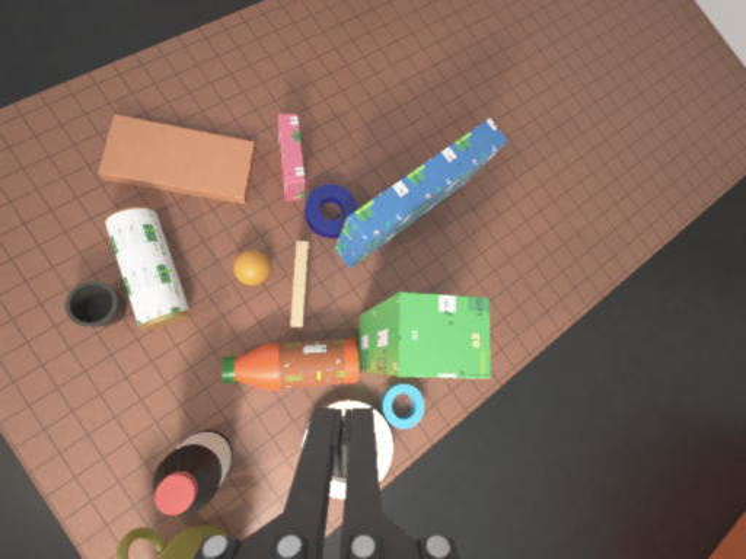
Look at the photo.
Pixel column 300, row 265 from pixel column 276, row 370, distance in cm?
12.8 cm
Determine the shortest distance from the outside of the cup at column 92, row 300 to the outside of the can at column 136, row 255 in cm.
1.0 cm
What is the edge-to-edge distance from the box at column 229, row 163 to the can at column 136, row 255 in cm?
3.6 cm
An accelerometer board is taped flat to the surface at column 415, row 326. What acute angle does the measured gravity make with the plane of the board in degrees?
90°
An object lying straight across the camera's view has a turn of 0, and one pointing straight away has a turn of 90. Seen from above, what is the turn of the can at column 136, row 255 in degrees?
68°
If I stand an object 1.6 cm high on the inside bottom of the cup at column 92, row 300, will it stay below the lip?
yep
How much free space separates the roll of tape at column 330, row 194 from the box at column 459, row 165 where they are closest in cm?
0.7 cm
